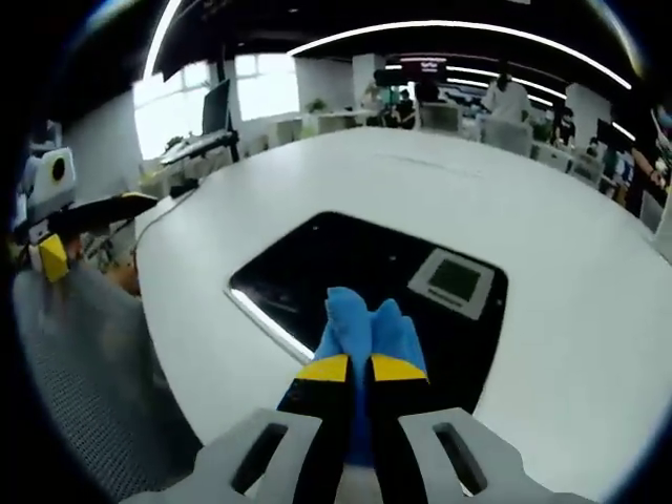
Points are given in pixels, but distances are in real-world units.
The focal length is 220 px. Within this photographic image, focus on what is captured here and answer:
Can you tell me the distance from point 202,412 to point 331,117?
420.9cm

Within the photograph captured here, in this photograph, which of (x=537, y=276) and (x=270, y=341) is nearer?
(x=270, y=341)

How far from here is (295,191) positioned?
36.2 cm

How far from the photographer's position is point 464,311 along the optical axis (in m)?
0.146

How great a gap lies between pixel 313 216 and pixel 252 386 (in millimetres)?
206

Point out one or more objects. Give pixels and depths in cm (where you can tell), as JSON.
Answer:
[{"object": "mirror", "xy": [357, 268]}, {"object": "blue cleaning cloth", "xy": [368, 326], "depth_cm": 11.7}]

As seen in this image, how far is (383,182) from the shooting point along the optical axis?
366 mm

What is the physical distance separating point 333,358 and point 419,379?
4.3 centimetres

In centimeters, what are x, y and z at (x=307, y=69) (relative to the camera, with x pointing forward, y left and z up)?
(419.9, 105.2, 488.6)

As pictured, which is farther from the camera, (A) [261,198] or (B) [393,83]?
(B) [393,83]

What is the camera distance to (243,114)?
12.549 ft

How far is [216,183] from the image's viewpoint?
19.46 inches

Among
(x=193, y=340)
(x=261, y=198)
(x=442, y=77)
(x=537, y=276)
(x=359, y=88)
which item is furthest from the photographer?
(x=359, y=88)

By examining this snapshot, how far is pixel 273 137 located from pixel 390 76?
2.803m

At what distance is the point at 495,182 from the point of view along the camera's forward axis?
374mm

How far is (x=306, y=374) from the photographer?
0.273 feet

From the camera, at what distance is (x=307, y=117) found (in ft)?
11.011

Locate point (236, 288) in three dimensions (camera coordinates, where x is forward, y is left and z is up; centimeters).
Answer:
(18.4, 10.1, -2.9)
